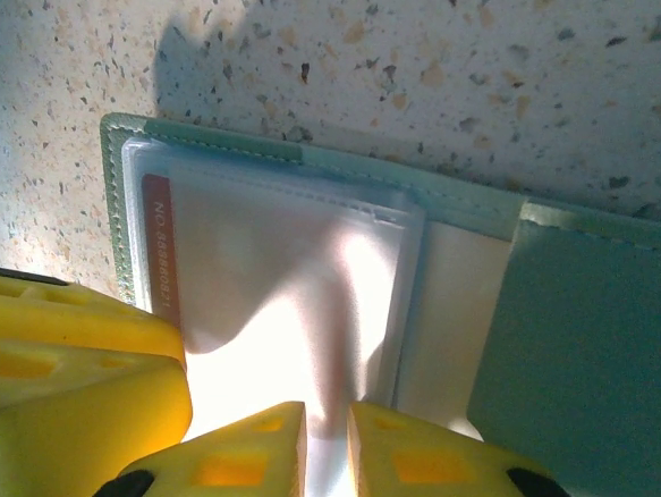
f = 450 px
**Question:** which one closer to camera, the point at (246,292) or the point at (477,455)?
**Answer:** The point at (477,455)

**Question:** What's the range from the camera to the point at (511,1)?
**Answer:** 66 mm

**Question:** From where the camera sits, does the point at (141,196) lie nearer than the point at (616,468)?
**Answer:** No

